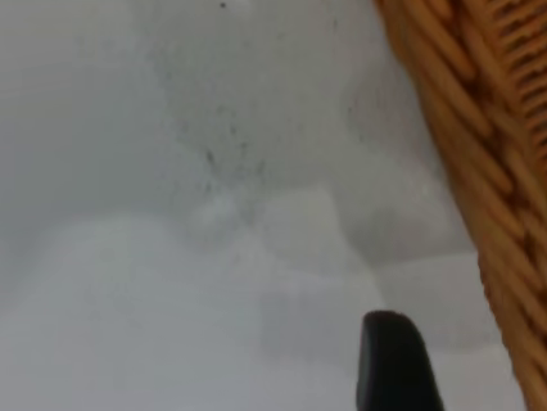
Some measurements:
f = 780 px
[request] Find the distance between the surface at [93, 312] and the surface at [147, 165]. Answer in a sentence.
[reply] I'd say 5.0 centimetres.
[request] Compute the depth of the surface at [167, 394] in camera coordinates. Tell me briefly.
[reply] Looks like 25.8 centimetres.
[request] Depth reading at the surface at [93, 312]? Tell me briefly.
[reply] Around 23.9 centimetres.
